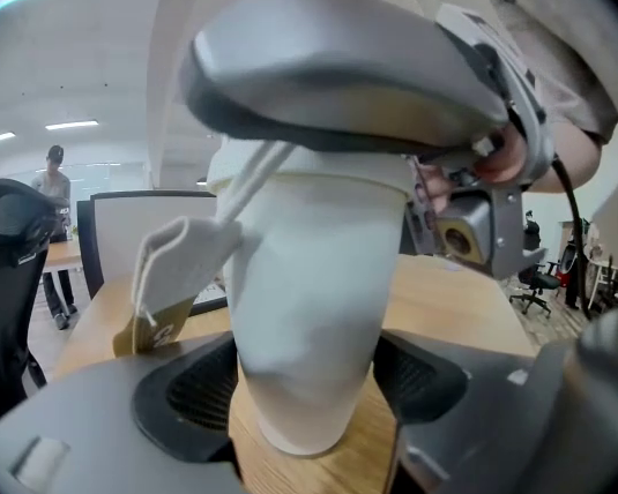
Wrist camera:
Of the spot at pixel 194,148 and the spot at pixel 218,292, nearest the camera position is the spot at pixel 218,292.
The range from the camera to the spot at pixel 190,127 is 374.6 centimetres.
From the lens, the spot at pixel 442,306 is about 30.6 centimetres away.
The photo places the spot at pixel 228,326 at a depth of 24.3 centimetres.
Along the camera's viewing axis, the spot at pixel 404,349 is 5.0 centimetres out.
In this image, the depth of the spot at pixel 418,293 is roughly 37.6 centimetres.
